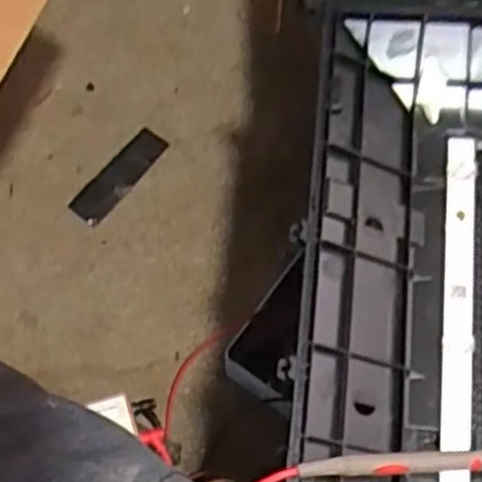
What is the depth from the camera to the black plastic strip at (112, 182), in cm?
77.8
